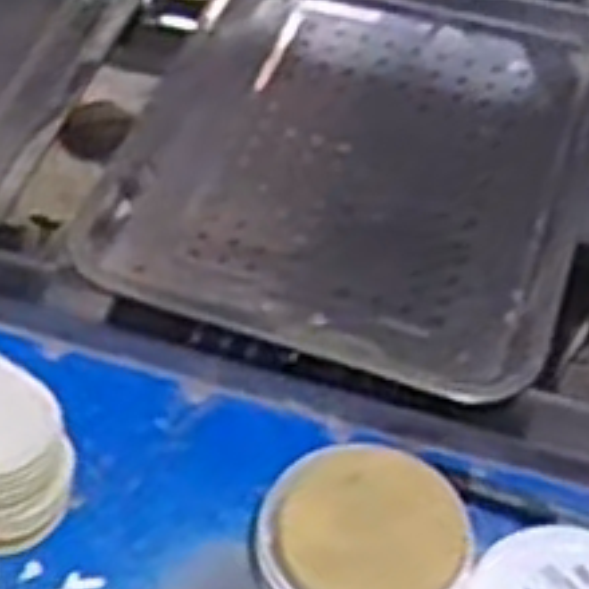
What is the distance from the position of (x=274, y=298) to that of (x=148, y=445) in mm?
106

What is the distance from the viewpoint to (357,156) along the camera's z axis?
0.93 meters

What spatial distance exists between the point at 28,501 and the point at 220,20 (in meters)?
0.43

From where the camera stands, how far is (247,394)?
824 mm

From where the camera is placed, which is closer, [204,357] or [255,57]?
[204,357]

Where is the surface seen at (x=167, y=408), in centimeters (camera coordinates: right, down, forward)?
(-7.0, 6.3, 82.3)

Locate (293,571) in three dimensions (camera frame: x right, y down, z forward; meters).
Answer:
(-0.001, 0.133, 0.717)

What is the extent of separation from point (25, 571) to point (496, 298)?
294 mm

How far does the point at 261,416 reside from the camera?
0.81 metres

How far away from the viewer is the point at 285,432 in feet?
2.64

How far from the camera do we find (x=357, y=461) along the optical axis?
2.422ft

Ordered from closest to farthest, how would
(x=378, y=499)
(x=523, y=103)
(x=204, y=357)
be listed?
(x=378, y=499)
(x=204, y=357)
(x=523, y=103)

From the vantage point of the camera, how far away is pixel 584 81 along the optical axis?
0.96 meters

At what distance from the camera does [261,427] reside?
31.80 inches

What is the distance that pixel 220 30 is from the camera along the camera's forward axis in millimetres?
1021

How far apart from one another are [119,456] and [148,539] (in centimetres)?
5.4

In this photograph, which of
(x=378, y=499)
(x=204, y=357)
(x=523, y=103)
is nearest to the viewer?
(x=378, y=499)

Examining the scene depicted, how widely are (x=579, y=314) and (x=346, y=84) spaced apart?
2.640 ft

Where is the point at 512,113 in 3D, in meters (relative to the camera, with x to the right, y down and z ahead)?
(0.136, -0.113, 0.940)

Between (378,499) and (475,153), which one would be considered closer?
(378,499)

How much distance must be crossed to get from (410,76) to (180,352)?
0.877ft

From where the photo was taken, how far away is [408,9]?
1027 mm
